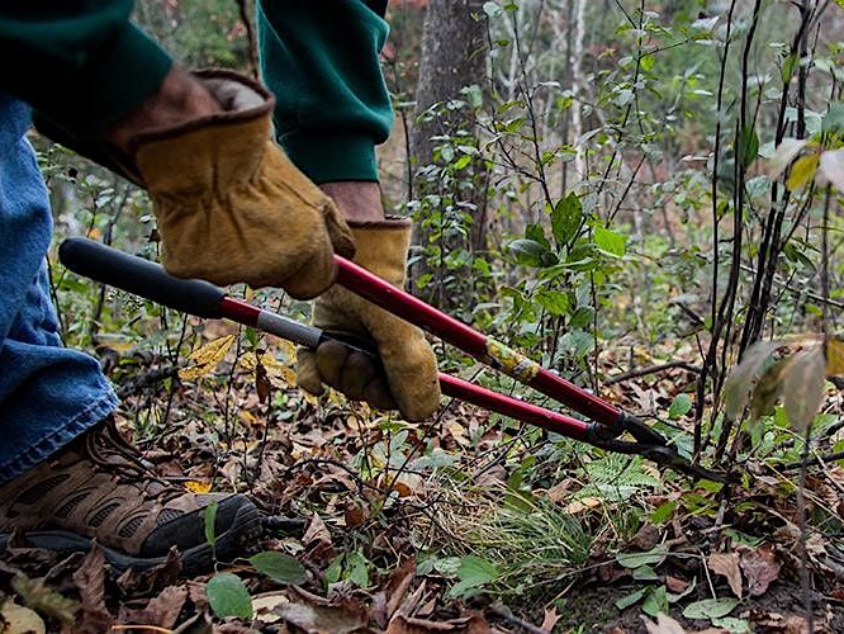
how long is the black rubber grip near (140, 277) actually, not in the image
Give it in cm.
About 17.2 cm
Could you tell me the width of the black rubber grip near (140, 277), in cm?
About 3.4 cm
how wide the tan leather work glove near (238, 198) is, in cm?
About 13.9 cm
